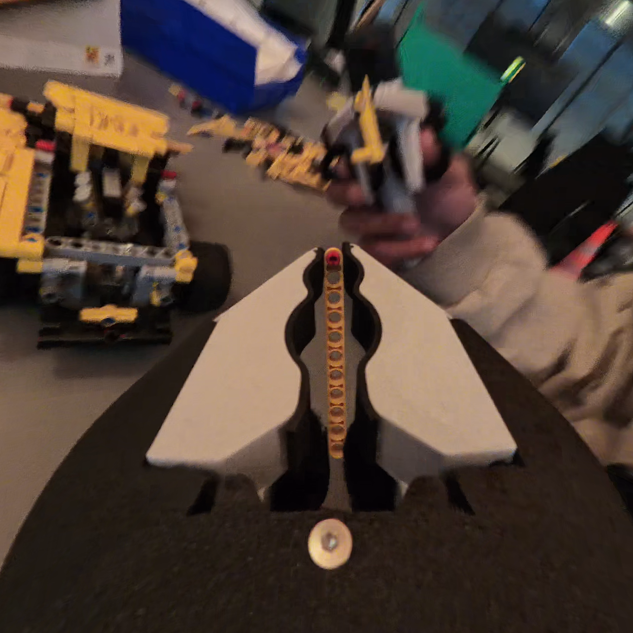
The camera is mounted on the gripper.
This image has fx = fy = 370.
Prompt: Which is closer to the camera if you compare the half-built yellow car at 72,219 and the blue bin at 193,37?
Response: the half-built yellow car

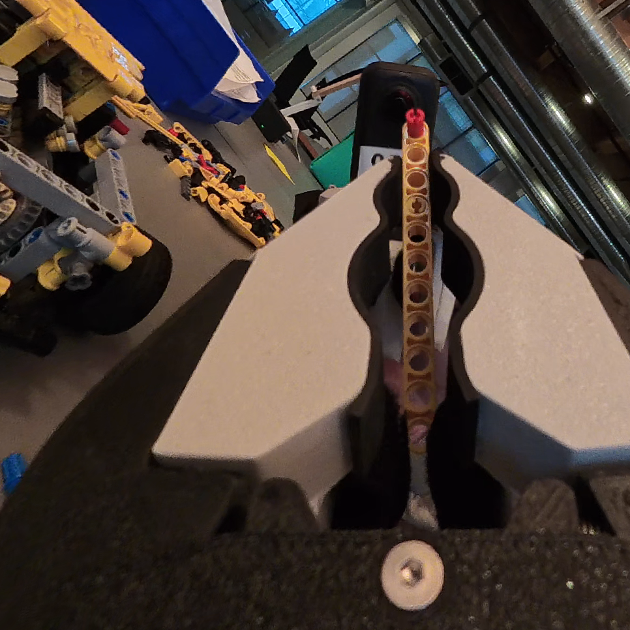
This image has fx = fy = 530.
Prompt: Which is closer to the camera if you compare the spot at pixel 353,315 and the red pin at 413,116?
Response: the spot at pixel 353,315

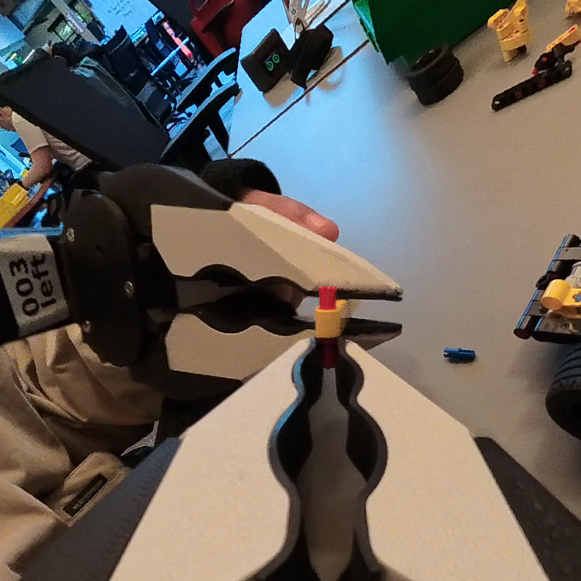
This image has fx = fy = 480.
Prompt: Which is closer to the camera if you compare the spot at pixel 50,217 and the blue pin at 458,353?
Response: the blue pin at 458,353

